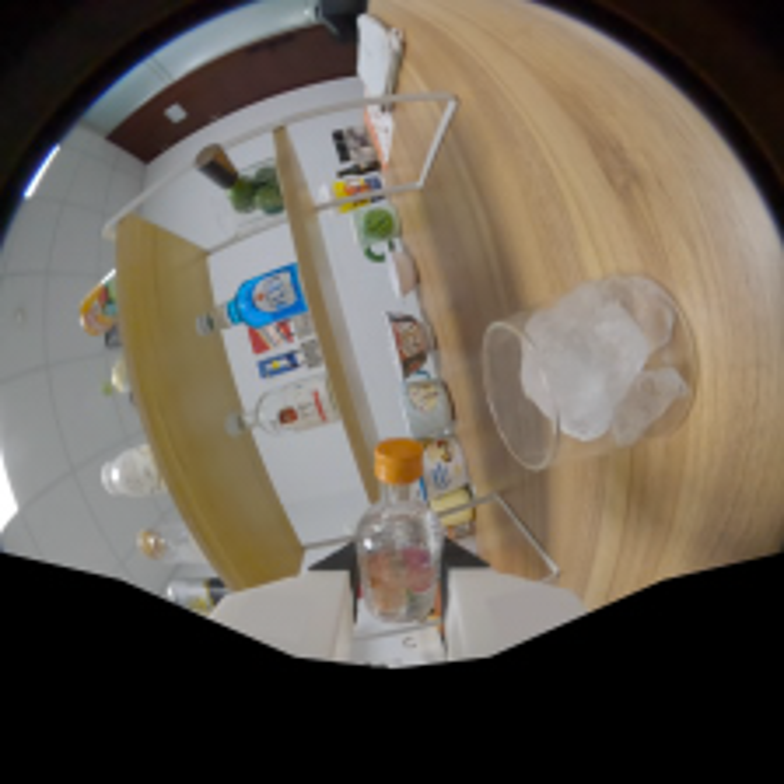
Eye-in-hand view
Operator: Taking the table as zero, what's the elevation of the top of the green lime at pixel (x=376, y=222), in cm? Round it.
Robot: Its top is 6 centimeters up.
